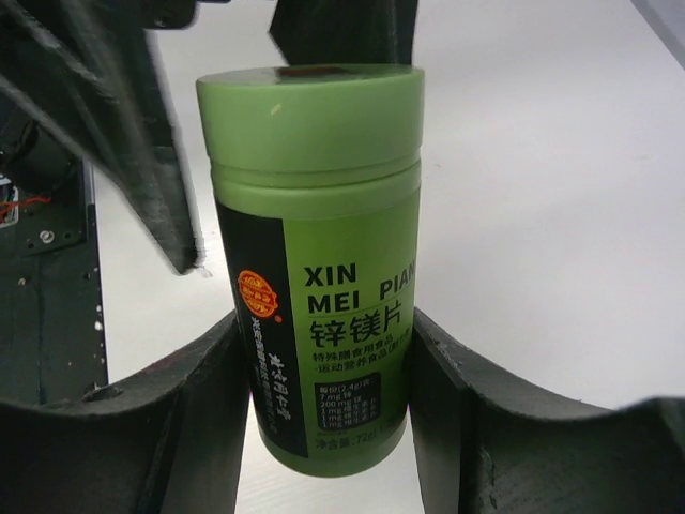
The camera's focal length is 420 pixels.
How far is the spot at (214, 93) from where the picture was taken in metres?
Answer:
approximately 0.076 metres
What distance is the spot at (329, 328) from the camera at in metres?
Answer:
approximately 0.096 metres
Less than 0.05 metres from the camera: is that where the spot at (247, 136) is? (Y/N)
Answer:
N
Give the depth of the spot at (434, 495) relative to the camera. Use metres.
Answer:
approximately 0.102 metres
which is nearer, the spot at (440, 75) or the spot at (658, 231)
Answer:
the spot at (658, 231)
Estimate the distance between the camera and the spot at (97, 250). Use metres.
Answer:
approximately 0.453 metres
Estimate the true distance between the spot at (97, 250) and the spot at (658, 231). Use metres.
Answer:
approximately 0.588 metres
